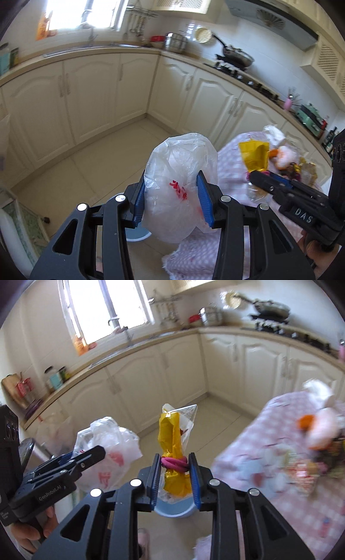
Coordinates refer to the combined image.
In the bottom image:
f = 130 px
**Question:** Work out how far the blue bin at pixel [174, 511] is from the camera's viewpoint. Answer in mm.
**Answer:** 669 millimetres

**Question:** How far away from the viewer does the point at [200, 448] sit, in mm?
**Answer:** 1023 millimetres

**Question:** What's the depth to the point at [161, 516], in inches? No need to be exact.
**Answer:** 28 inches

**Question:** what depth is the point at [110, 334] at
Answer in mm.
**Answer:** 1110 millimetres

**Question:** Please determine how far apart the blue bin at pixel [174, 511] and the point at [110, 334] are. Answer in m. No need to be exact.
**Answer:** 1.74 metres

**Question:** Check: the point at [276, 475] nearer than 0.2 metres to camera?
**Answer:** yep

